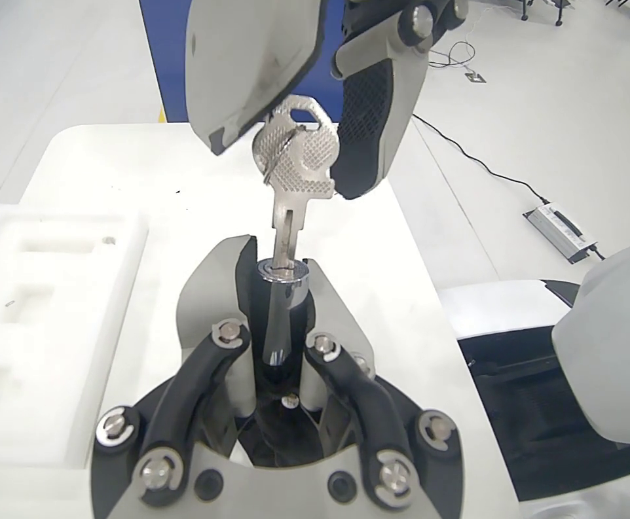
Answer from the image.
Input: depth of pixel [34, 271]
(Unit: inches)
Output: 13.0 in.
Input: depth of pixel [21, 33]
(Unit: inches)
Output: 74.7 in.
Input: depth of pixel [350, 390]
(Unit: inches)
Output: 2.9 in.
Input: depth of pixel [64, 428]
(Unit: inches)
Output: 9.6 in.
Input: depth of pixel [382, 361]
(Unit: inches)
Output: 14.7 in.
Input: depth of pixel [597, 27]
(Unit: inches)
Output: 144.0 in.
